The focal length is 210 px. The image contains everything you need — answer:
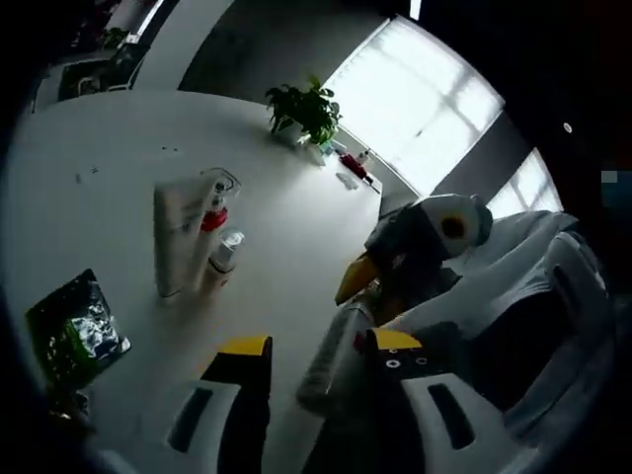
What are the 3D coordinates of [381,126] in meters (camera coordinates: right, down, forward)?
(0.710, -1.259, 2.076)

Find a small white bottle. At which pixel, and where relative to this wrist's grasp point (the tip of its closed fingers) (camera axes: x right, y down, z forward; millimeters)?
(223,260), offset (-98, -26, 78)

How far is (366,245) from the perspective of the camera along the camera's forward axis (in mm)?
206

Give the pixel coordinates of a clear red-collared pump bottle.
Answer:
(214, 203)

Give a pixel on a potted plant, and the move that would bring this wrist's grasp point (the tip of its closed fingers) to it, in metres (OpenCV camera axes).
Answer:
[301, 107], offset (-0.077, -0.625, 0.669)

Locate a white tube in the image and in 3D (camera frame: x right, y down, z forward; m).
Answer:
(176, 235), at (-0.113, -0.001, 0.136)

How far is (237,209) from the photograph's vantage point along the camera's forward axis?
1.345 feet

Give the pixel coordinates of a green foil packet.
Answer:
(71, 333)

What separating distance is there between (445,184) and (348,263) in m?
2.15

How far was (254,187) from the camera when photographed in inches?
19.95

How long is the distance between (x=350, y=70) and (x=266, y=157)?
215.3cm

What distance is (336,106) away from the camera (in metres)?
0.95

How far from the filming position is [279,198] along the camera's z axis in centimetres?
54.2

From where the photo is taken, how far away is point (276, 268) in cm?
37.3

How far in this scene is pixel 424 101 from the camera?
178.6 cm

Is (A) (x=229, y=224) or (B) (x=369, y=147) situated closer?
(A) (x=229, y=224)

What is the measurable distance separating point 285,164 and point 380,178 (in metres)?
1.79

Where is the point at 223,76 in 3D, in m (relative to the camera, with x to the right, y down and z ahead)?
(-1.408, -2.354, 2.137)

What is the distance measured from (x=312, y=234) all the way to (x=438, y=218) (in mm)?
362

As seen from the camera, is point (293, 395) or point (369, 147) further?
point (369, 147)

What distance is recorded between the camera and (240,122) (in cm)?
77.6

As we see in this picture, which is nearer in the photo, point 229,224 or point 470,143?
point 229,224
